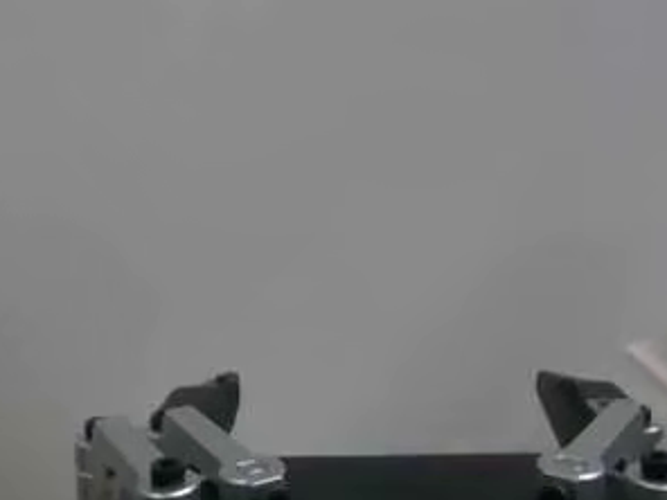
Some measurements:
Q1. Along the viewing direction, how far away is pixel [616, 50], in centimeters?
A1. The camera is 59.5 cm from pixel [616, 50].

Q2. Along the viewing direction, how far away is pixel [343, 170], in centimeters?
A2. The camera is 61.9 cm from pixel [343, 170].

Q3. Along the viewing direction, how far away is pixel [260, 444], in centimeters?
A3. The camera is 66.6 cm from pixel [260, 444].

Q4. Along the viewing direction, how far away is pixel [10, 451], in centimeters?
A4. The camera is 67.1 cm from pixel [10, 451].

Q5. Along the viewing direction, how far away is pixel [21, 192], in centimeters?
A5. The camera is 62.7 cm from pixel [21, 192].

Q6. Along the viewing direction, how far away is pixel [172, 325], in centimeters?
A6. The camera is 64.7 cm from pixel [172, 325].

